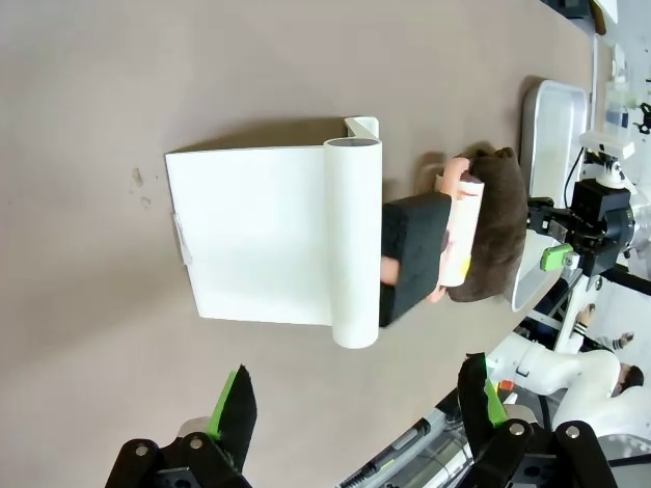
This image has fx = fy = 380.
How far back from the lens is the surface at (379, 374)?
38.8 cm.
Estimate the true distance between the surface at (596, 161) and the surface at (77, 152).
51.7 cm.
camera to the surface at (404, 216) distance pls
22.5 cm.
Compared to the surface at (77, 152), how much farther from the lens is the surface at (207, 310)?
6.9 cm.
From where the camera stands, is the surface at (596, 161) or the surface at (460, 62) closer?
The surface at (460, 62).
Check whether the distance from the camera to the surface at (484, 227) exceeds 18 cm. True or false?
True.
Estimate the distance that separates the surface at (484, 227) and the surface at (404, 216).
19.0 cm.
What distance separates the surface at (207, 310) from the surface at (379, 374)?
23.3 cm.
